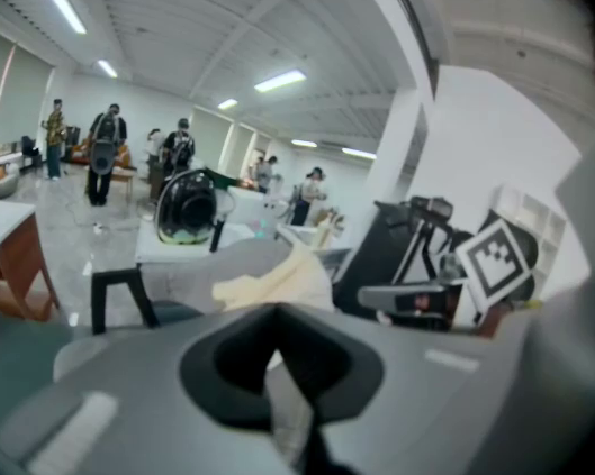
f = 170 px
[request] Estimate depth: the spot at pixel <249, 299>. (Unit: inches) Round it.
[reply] 13 inches.
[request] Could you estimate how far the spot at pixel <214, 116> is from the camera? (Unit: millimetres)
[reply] 3822 millimetres.
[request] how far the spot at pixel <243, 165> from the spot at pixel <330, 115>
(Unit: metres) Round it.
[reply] 3.00 metres.
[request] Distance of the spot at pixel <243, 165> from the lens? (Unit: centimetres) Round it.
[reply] 485 centimetres.
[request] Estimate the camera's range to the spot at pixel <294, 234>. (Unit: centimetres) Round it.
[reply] 147 centimetres.
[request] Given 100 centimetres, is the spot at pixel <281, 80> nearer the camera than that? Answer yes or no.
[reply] No.
